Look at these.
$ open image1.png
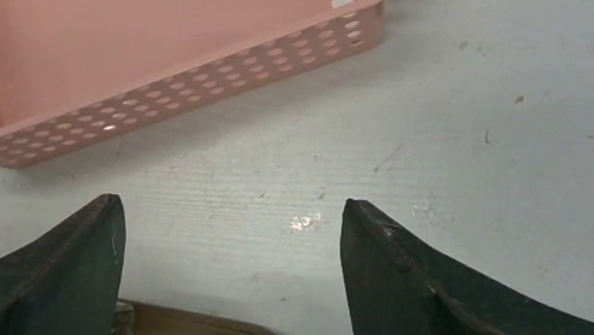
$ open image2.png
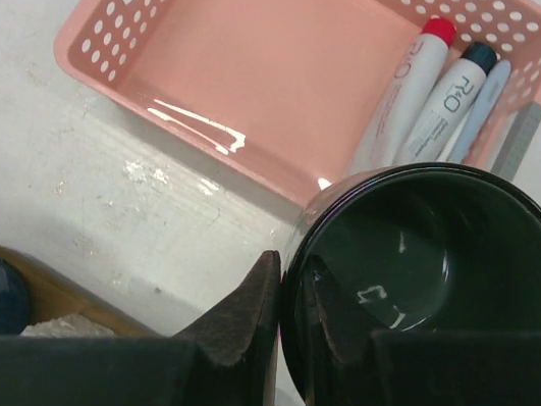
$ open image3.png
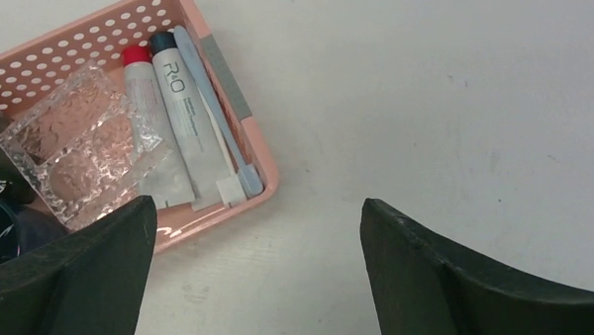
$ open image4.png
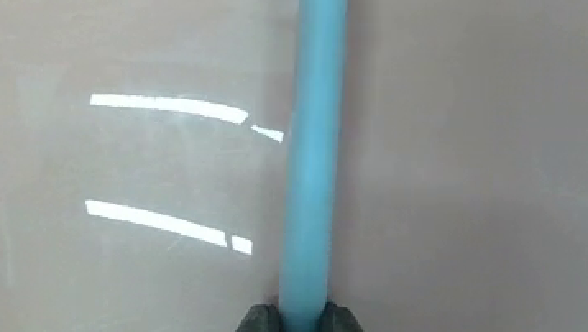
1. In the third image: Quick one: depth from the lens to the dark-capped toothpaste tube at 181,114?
around 0.393 metres
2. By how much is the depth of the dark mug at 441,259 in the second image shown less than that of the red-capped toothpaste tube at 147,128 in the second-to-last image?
0.168 metres
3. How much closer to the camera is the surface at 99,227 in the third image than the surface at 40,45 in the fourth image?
0.037 metres
